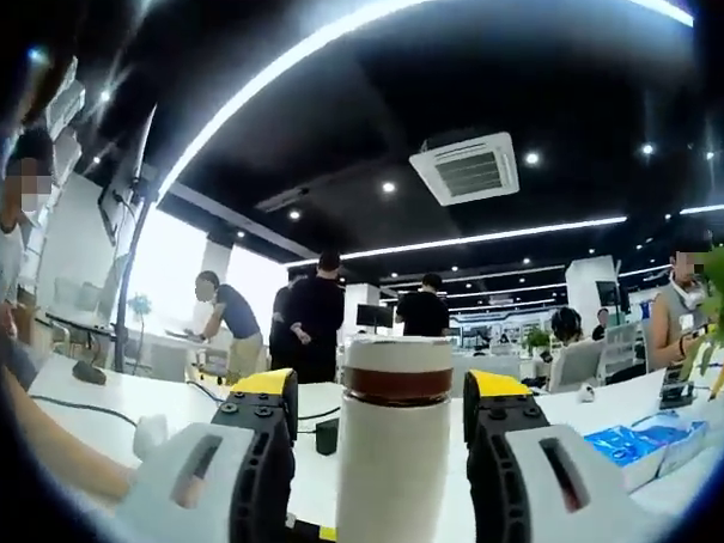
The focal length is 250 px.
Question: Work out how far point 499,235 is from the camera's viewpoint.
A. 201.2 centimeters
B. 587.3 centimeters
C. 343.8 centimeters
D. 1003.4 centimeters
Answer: C.

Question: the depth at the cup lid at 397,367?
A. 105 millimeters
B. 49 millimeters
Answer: A.

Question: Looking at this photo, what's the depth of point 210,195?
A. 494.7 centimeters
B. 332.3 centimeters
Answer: B.

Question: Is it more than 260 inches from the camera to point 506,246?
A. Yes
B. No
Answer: B.

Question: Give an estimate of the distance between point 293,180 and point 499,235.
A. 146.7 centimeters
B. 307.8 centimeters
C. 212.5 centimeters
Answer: B.

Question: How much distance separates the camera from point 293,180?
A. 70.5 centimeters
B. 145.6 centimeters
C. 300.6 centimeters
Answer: C.

